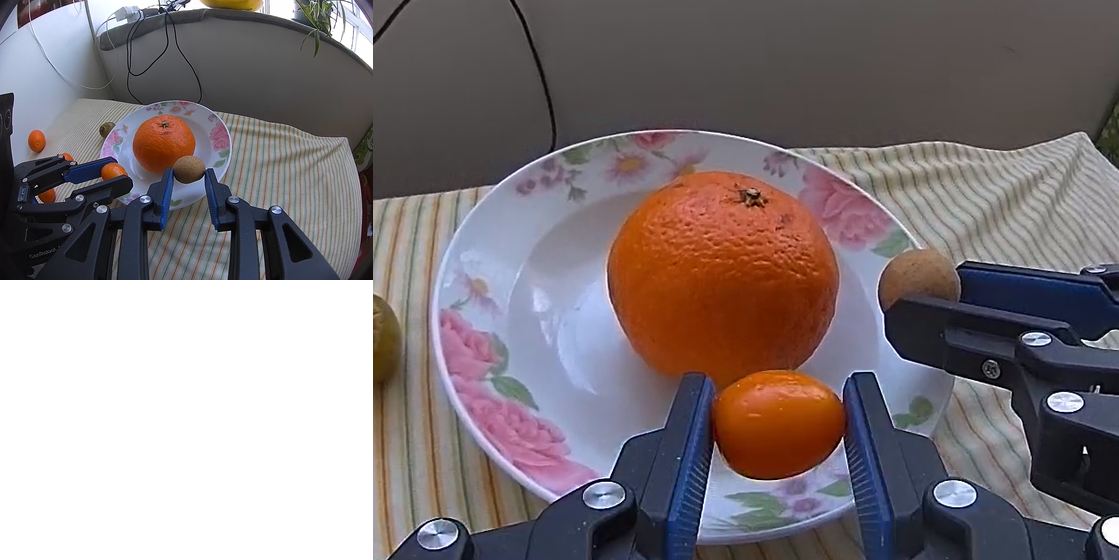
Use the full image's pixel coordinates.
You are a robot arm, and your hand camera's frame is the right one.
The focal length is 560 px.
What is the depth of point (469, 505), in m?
0.137
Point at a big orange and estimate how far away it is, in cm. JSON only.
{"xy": [724, 273], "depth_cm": 15.1}
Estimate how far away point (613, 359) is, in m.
0.184
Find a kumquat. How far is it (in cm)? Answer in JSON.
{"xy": [779, 425], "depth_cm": 10.5}
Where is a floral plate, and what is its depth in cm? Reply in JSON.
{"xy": [491, 360], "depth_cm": 15.1}
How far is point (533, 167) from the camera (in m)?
0.206
